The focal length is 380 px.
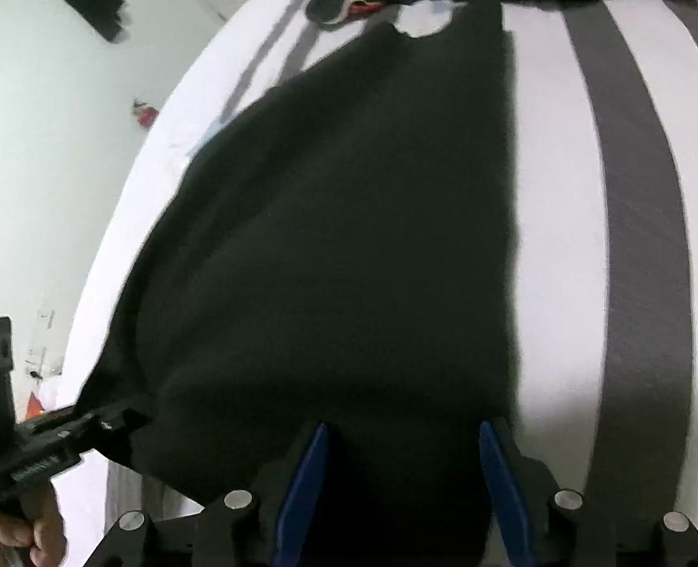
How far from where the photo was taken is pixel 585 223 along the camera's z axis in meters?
0.15

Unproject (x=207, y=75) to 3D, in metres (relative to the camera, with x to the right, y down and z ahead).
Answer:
(-0.267, -0.381, 0.574)

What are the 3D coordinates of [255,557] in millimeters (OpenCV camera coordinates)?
(-21, 54, 60)

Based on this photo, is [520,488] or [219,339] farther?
[219,339]

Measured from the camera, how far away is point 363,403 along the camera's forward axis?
0.451 ft

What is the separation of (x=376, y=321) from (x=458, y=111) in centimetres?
13.2

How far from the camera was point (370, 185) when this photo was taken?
0.601 feet

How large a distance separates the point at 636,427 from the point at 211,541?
0.481ft

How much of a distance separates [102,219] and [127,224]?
1467mm

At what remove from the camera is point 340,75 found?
0.744 feet

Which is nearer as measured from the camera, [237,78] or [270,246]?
[270,246]

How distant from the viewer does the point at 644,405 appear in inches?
4.18

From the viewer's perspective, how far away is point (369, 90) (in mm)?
222

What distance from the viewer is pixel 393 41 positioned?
238 mm

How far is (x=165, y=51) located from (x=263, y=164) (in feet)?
7.34

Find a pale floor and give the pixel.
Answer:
(38,89)

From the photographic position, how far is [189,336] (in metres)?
0.19

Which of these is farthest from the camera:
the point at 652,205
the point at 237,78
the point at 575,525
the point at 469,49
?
the point at 237,78
